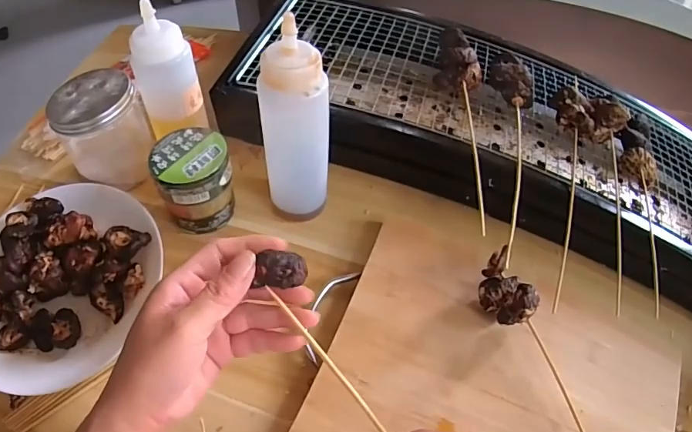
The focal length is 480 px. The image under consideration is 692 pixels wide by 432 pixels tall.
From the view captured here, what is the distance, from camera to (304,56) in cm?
29.8

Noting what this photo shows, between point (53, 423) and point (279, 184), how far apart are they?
26.3 cm

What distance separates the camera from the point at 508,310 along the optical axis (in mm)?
329

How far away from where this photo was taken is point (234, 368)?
1.057ft

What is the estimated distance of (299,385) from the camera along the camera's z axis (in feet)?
1.06

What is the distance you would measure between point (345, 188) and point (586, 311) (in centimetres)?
24.3

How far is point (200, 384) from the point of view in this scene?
0.25m

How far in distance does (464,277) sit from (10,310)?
382mm

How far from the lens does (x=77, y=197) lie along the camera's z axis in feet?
1.22

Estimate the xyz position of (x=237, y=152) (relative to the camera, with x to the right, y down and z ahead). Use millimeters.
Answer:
(-102, -62, 449)

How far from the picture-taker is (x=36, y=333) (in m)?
0.31

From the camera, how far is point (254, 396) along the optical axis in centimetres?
31.3

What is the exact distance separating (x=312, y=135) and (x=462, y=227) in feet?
0.52

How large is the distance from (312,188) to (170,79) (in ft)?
0.47

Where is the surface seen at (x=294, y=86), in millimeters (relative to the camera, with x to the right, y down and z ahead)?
(-29, -85, 304)

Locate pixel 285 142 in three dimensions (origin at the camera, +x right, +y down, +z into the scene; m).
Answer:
(-0.044, -0.056, 0.355)

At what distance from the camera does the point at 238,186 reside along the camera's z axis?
43.7 cm
